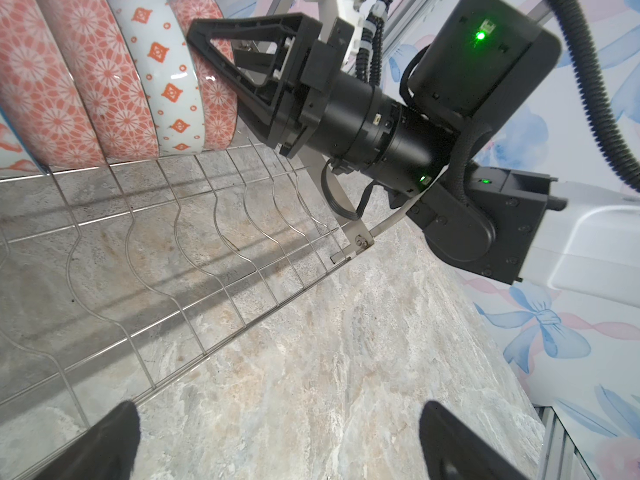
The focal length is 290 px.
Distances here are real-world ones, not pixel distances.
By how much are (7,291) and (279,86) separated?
22.8 centimetres

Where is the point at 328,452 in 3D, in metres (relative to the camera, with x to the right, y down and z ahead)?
(0.006, 0.190, 0.278)

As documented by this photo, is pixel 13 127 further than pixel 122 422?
Yes

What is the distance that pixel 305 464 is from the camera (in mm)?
259

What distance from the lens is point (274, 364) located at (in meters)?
0.279

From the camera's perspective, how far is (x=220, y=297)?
0.272 m

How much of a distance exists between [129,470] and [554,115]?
64.9cm

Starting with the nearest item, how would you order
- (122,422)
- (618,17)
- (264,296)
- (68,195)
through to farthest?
(122,422) → (68,195) → (264,296) → (618,17)

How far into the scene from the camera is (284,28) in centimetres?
19.4

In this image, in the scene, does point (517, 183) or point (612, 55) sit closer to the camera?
point (517, 183)

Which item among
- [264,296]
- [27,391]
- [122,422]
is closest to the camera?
[122,422]

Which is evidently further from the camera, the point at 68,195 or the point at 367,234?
the point at 367,234

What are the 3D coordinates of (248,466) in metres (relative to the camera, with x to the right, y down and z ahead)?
(-0.059, 0.173, 0.228)

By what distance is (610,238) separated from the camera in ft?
0.629

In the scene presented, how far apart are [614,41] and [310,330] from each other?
1.818 feet

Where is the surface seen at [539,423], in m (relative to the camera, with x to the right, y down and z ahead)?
(0.373, 0.297, 0.551)

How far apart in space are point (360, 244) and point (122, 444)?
30.8 centimetres

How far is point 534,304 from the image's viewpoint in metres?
0.581

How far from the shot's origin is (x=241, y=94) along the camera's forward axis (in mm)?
201

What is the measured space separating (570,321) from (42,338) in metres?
0.723

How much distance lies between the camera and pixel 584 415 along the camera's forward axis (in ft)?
1.878

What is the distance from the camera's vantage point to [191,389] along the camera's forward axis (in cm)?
22.4

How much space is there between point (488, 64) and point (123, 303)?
0.968ft
